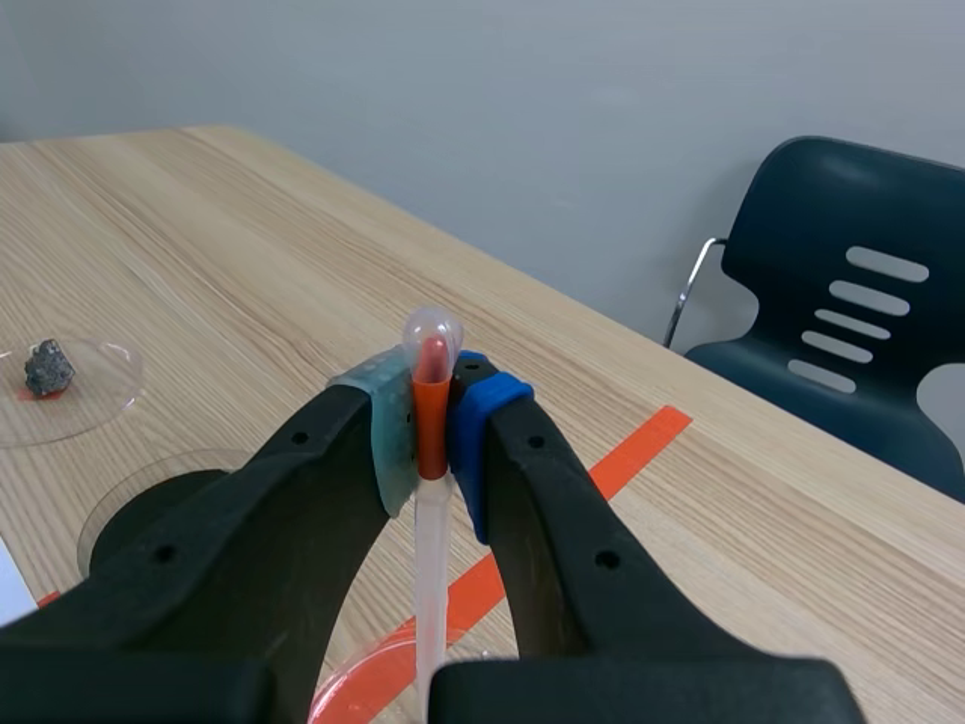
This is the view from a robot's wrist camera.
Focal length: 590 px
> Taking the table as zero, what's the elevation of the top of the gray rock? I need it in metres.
Its top is 0.026 meters up.
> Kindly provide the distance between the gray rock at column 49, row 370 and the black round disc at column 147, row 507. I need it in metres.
Looks like 0.109 meters.
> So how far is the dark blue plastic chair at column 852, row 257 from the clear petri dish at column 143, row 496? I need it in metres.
0.923 meters
